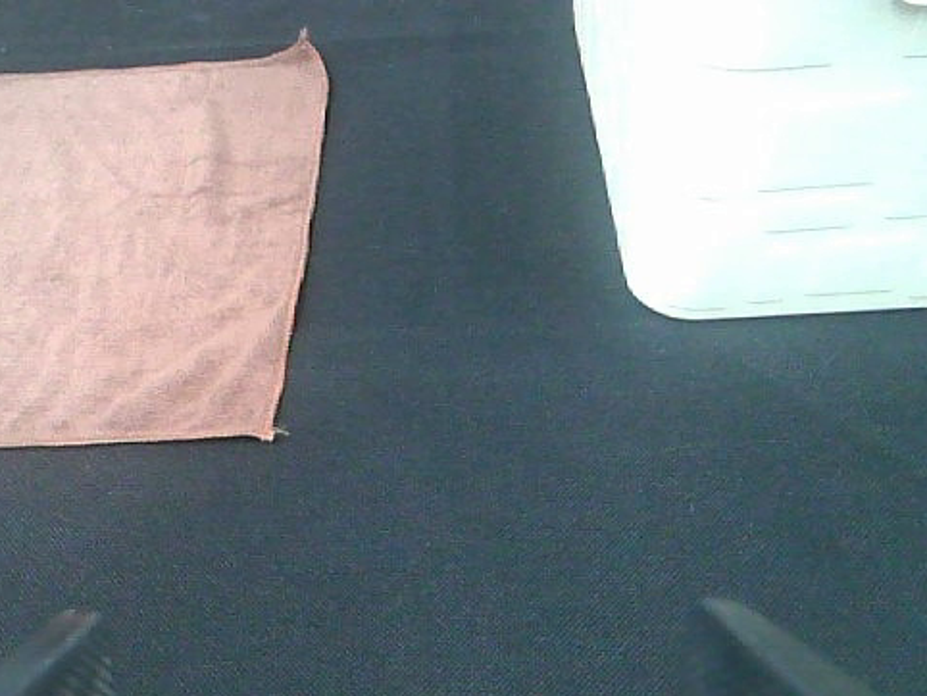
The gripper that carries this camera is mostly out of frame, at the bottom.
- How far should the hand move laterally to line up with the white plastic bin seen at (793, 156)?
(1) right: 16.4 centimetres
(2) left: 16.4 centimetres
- 1
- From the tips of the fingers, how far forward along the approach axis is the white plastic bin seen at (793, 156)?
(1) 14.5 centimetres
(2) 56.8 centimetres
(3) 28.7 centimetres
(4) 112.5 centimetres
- 3
